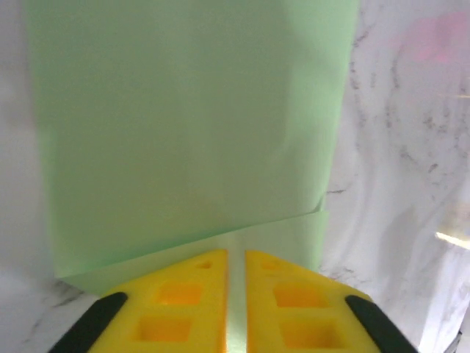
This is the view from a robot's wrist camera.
Work out how much the end effector should move sideways and vertically to point at the paper located at (191, 125). Answer in centimeters.
1.2 to the left / 4.7 up
How far away from the viewer does the paper located at (191, 125) sit? Answer in centimeters.
7.6
